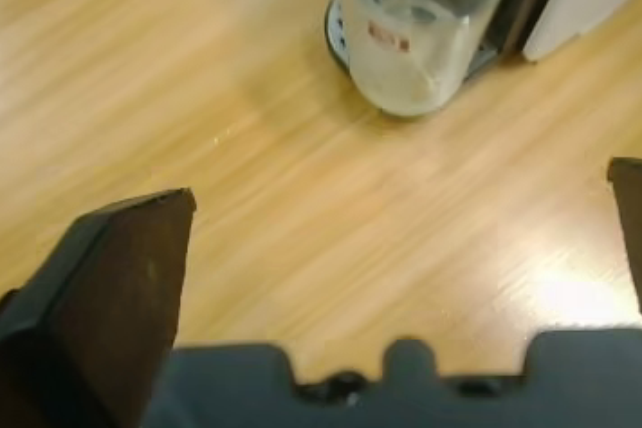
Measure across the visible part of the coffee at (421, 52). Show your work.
Actual span ≈ 5.7 cm
Edge pixels: (354, 62), (473, 45)
Span in pixels = √((473 - 354)² + (62 - 45)²) = 120 px
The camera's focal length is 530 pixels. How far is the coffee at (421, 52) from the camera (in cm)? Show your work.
Depth = focal length × actual span / span in pixels = 530 × 5.7 / 120 = 25.2 cm
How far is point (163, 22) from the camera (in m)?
0.314
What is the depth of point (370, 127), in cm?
31.2
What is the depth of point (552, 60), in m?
0.331
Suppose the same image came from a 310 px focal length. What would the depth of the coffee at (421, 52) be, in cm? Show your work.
Depth = focal length × actual span / span in pixels = 310 × 5.7 / 120 = 14.7 cm
